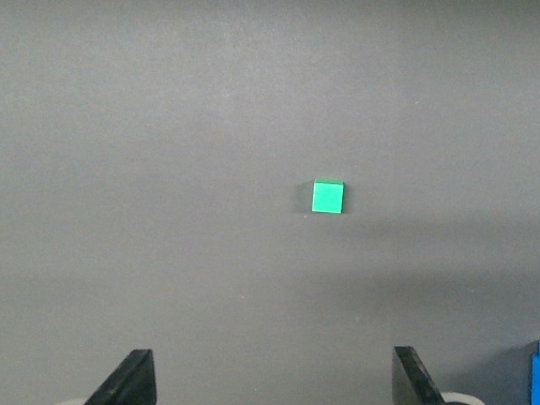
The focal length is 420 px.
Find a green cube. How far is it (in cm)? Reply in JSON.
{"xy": [327, 195], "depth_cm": 50.4}
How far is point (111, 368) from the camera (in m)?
0.599
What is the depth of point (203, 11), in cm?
49.3
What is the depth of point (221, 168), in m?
0.535
